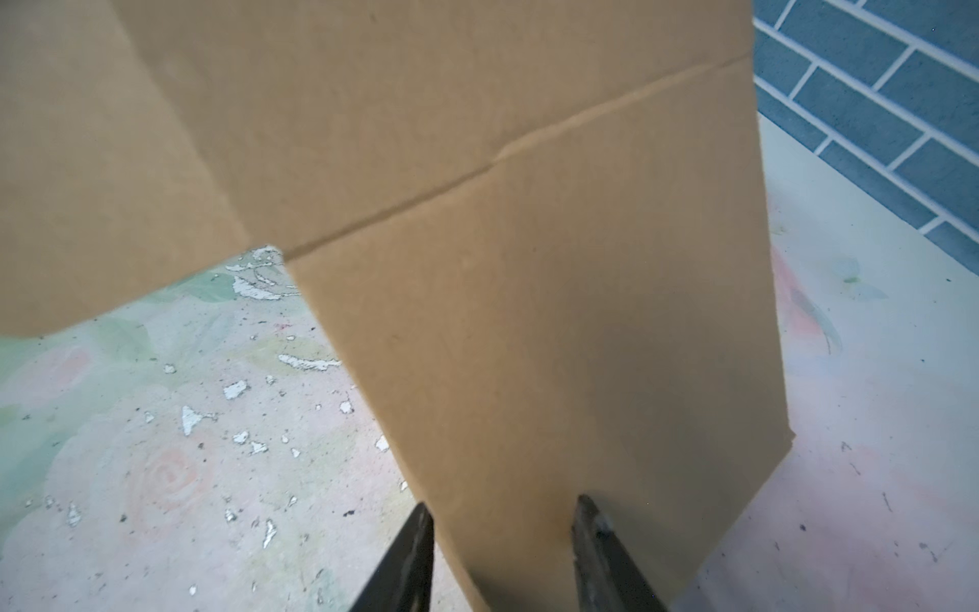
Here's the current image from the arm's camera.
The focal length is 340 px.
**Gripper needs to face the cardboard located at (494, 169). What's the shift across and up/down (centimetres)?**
left 0.1 and up 8.1

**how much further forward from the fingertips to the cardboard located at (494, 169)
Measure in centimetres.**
2.3

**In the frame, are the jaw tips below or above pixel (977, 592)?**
above

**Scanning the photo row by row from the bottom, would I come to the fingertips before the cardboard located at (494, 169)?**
yes

